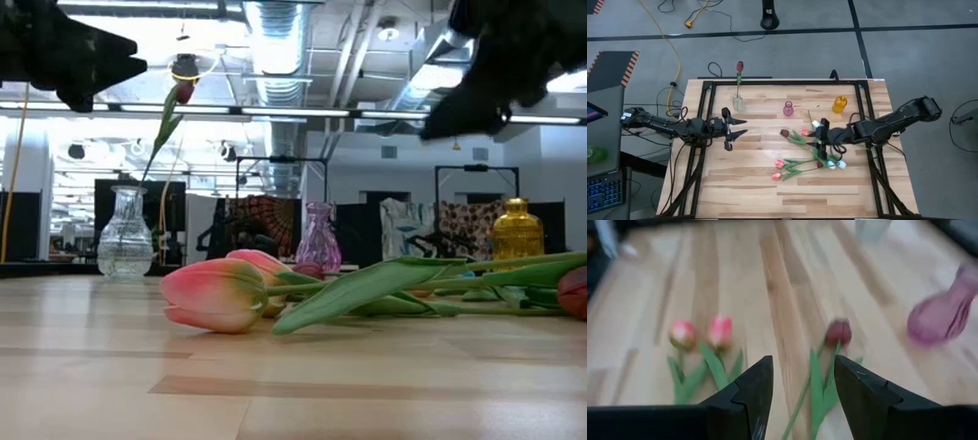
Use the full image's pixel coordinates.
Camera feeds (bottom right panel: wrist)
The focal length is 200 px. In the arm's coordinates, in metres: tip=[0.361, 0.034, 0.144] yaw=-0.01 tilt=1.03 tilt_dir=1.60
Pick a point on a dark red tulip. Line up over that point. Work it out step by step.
Dark red tulip: at (838, 333)
Spot straight below the gripper: (803, 428)
Gap right in the image: about 0.055 m
Gap up in the image: about 0.117 m
Image right, in the arm's axes = (cos(yaw), sin(yaw)) = (cos(-0.01), sin(-0.01)) = (1.000, -0.010)
Image up, in the arm's axes = (-sin(yaw), cos(yaw)) = (0.010, 1.000)
Move = gap right * image right + gap up * image up = 0.055 * (1.000, -0.010) + 0.117 * (0.010, 1.000) = (0.056, 0.116) m
Goal = tip + move = (0.361, 0.034) + (0.056, 0.116) = (0.417, 0.150) m
Distance to move = sqrt(0.056^2 + 0.116^2) = 0.129 m
Lined up before the move (within 0.02 m)? 0.129 >= 0.02, so no
